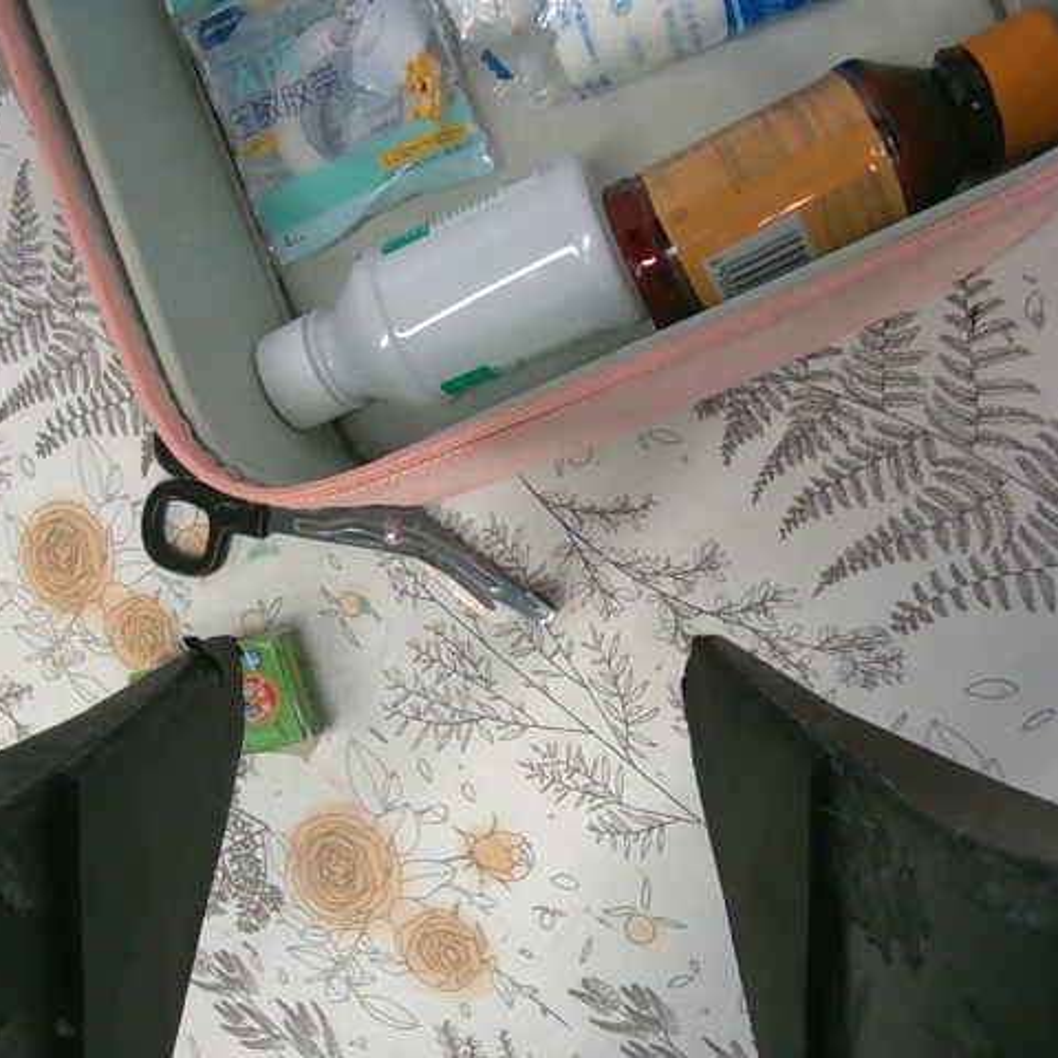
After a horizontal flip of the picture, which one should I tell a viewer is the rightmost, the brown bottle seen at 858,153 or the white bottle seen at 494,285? the white bottle
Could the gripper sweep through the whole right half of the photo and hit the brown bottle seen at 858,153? yes
